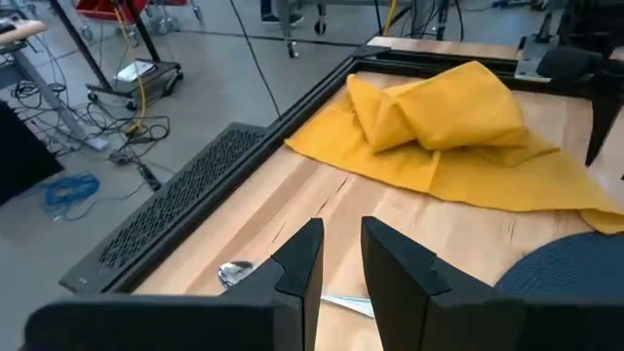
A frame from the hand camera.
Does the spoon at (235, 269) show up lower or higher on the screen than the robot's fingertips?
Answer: Lower.
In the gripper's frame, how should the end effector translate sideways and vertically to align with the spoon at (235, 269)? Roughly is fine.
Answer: Left 4 in and down 6 in.
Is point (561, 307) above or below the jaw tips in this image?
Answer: Below.
